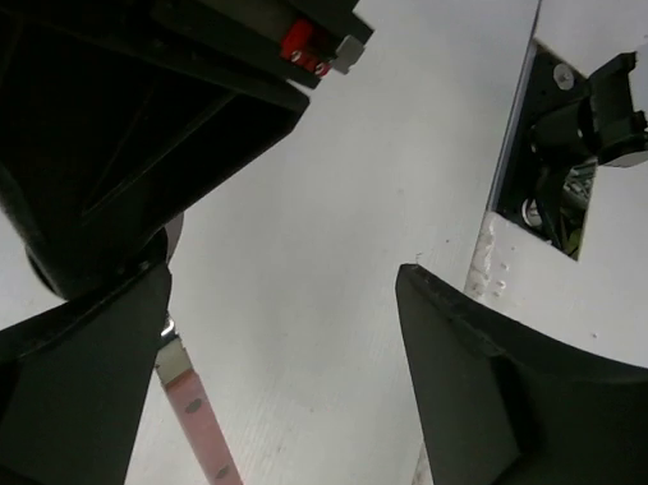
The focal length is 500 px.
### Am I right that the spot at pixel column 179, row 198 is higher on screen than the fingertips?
Yes.

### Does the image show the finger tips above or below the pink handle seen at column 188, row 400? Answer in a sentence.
In the image, the finger tips are above the pink handle seen at column 188, row 400.

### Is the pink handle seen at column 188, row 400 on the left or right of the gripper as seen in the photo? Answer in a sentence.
Aligning the TCP with the pink handle seen at column 188, row 400 requires a shift to the left.

